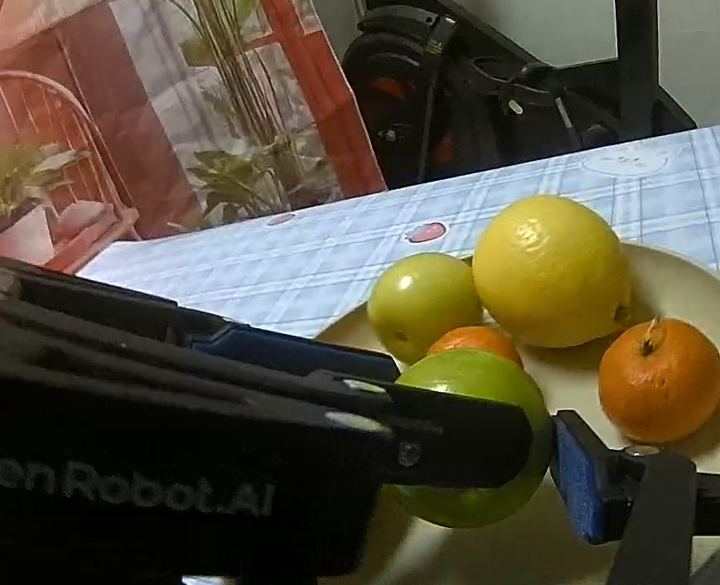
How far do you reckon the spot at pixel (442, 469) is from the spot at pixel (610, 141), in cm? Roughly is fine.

Roughly 98 cm.

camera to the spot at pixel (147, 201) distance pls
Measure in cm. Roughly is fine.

Roughly 104 cm.

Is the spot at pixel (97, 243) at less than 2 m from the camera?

Yes.

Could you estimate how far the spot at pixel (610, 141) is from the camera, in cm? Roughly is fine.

Roughly 95 cm.

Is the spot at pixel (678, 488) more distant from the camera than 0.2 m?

No.

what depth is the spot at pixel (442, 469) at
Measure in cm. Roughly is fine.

Roughly 10 cm.

